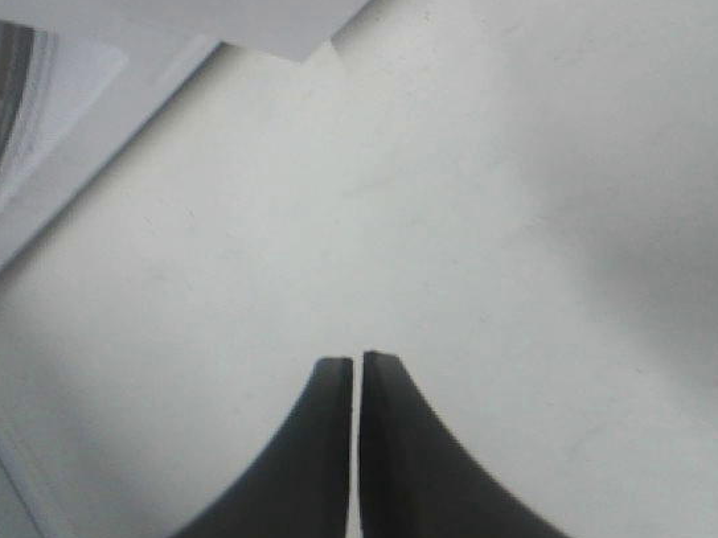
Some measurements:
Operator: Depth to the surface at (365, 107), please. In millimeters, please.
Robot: 228 mm
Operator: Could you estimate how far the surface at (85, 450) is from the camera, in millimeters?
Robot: 333 mm
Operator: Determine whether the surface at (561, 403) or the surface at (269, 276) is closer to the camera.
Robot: The surface at (561, 403)
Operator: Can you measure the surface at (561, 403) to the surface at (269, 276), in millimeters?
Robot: 119 mm
